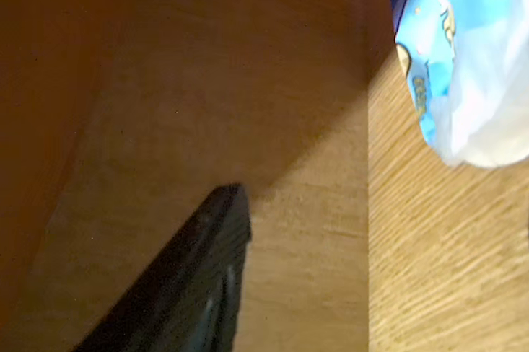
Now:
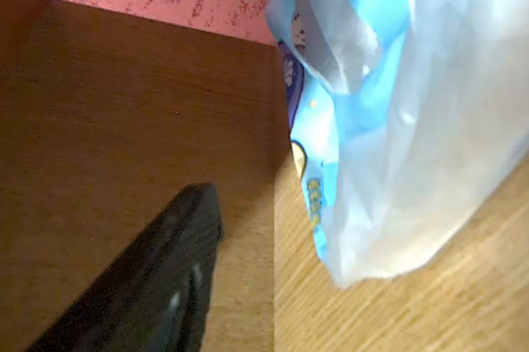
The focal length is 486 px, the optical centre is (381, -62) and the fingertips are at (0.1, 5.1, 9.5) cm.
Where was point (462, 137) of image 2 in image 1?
out of view
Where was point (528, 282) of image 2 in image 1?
out of view
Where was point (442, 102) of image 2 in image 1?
out of view
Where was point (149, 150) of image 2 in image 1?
[260, 51]
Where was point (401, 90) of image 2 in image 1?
out of view
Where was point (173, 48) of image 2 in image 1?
out of view
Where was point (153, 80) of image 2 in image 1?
out of view
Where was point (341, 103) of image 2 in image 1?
[457, 0]
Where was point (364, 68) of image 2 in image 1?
out of view
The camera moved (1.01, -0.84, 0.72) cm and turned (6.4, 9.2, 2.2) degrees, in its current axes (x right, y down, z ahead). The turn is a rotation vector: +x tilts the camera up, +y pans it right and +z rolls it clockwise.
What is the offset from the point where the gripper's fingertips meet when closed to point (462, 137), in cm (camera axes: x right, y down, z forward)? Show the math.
Same point in image 1: out of view, so can't triangulate
Depth by eye ~ 10.5 cm
Right of the camera ~ 1.8 cm
Down from the camera ~ 4.0 cm
From the fingertips = (right, down, depth) - fingertips = (1.8, 4.0, 10.5) - (0.1, 5.1, 9.5) = (1.7, -1.1, 1.0) cm
Between the fingers? maybe
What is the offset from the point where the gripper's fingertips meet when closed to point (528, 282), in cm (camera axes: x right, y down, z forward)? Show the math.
Same point in image 1: out of view, so can't triangulate
Depth by eye ~ 11.2 cm
Right of the camera ~ 3.4 cm
Down from the camera ~ 7.4 cm
From the fingertips = (right, down, depth) - fingertips = (3.4, 7.4, 11.2) - (0.1, 5.1, 9.5) = (3.3, 2.3, 1.7) cm
Between the fingers? no
